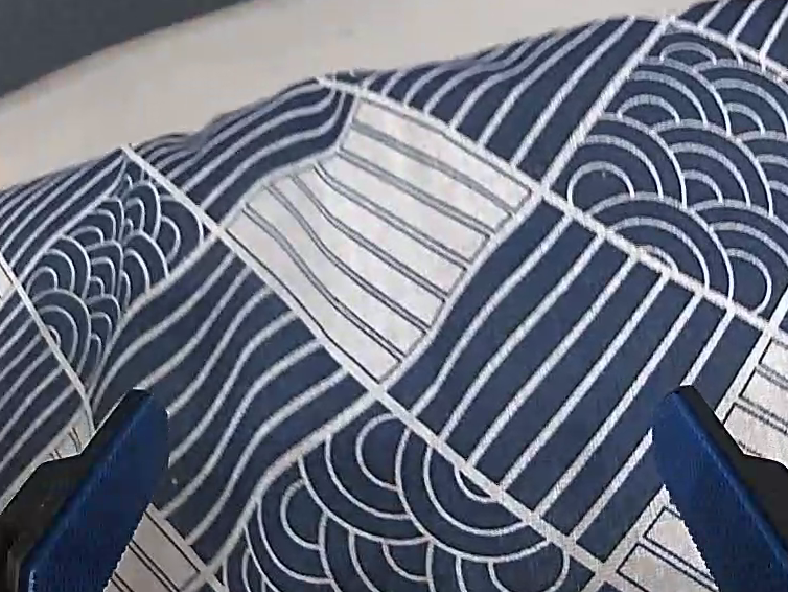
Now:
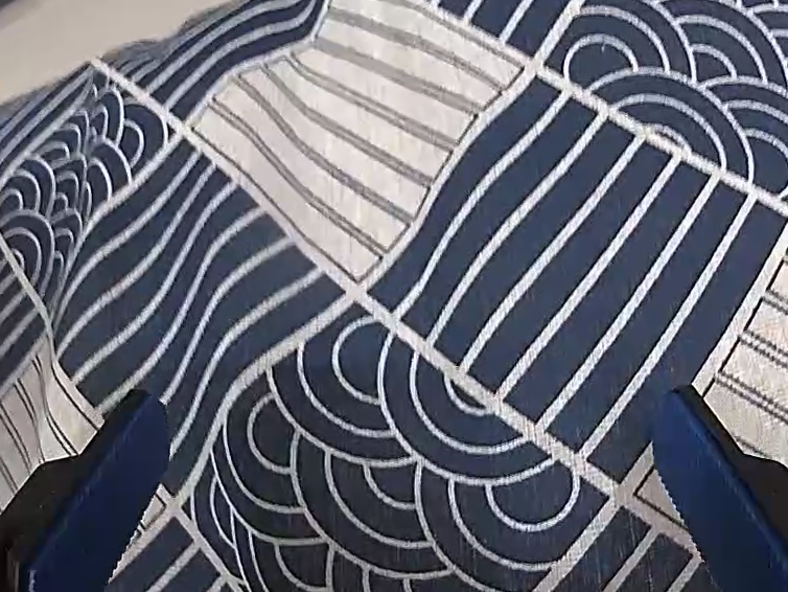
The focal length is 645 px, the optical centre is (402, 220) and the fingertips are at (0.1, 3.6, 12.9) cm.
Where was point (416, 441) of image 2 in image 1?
[429, 523]
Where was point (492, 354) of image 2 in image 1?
[497, 451]
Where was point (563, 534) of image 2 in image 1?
out of view
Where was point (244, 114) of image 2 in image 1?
[275, 221]
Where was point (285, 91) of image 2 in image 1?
[313, 200]
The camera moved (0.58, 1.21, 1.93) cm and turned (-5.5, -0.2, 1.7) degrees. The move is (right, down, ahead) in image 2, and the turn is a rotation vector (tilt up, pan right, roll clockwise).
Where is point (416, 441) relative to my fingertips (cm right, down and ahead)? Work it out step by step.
Same point in image 1: (429, 523)
Lens distortion: too large to triangulate
Depth ≈ 12.5 cm
Right of the camera ≈ 0.3 cm
Down from the camera ≈ 4.5 cm
From the fingertips = (right, down, depth) - fingertips = (0.3, 4.5, 12.5) - (0.1, 3.6, 12.9) = (0.2, 0.9, -0.4) cm
Between the fingers? yes
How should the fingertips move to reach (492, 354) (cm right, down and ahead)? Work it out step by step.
Same point in image 1: (497, 451)
Lens distortion: too large to triangulate
Depth ≈ 13.0 cm
Right of the camera = (x - centre x) × depth / focal length = (492 - 402) × 13.0 / 645 = 1.8 cm
Down from the camera = (y - centre y) × depth / focal length = (354 - 220) × 13.0 / 645 = 2.7 cm
From the fingertips = (right, down, depth) - fingertips = (1.8, 2.7, 13.0) - (0.1, 3.6, 12.9) = (1.7, -0.9, 0.1) cm
Between the fingers? yes
